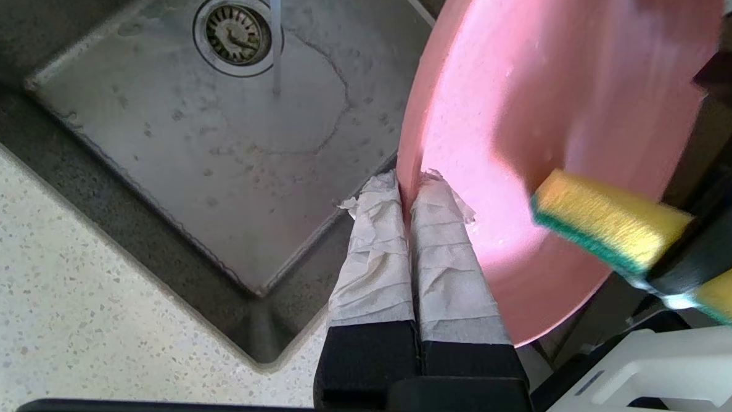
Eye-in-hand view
depth reading for the sink located at x=226, y=163 - 55 cm
the spot at pixel x=337, y=200 range from camera - 60 cm
the spot at pixel x=135, y=110 z distance from camera - 52 cm
the spot at pixel x=306, y=36 z distance from camera - 61 cm
nearer to lens (the spot at pixel x=60, y=144 / the spot at pixel x=8, y=189) - the spot at pixel x=8, y=189
the spot at pixel x=137, y=49 vs the spot at pixel x=116, y=268 nearer - the spot at pixel x=116, y=268
dist the spot at pixel x=135, y=110 to the sink located at x=226, y=163 - 13 cm
